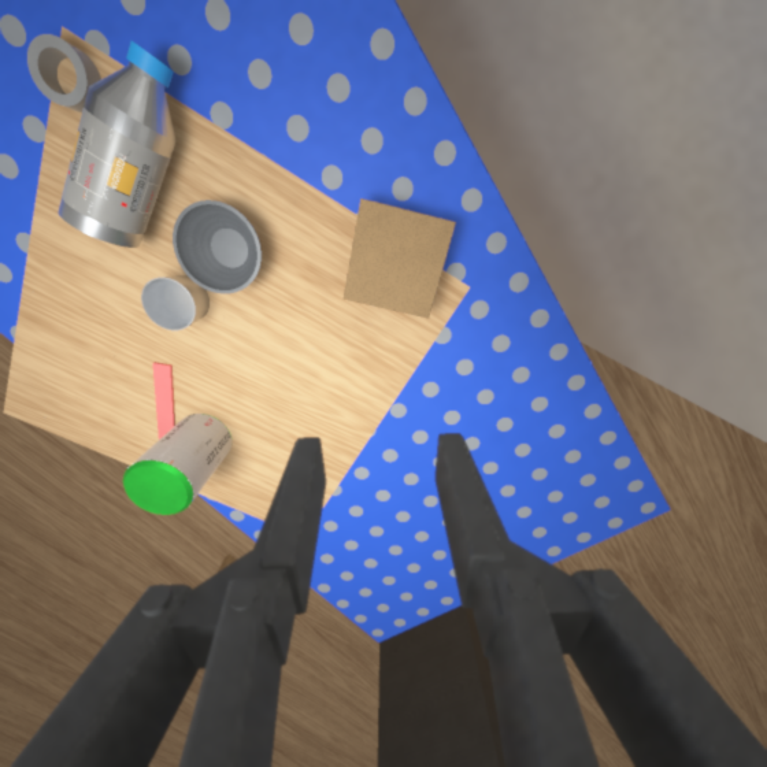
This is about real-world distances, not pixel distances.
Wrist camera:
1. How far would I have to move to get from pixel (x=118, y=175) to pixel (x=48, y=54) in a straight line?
around 0.125 metres
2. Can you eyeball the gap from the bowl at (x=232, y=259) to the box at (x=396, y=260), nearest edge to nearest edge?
around 0.088 metres
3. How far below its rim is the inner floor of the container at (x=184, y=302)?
around 0.034 metres
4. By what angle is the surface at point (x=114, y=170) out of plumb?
around 62°
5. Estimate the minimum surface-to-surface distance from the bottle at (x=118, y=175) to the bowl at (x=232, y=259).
around 0.027 metres
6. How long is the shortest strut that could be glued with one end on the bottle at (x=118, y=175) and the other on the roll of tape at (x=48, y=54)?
around 0.021 metres
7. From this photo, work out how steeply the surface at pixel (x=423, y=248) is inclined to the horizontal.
around 0°
